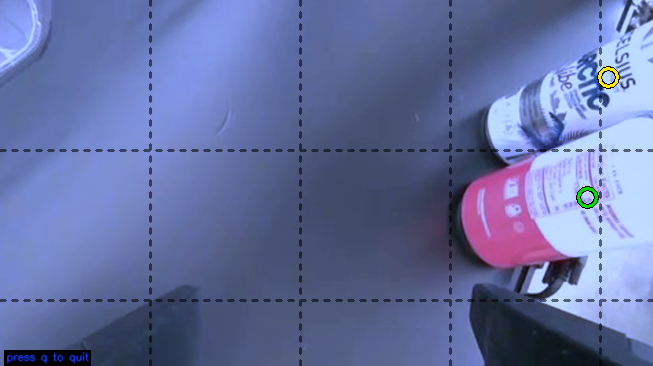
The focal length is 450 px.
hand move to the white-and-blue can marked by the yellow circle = right: 17 centimetres, up: 5 centimetres and forward: 17 centimetres
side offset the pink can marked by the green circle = right: 14 centimetres
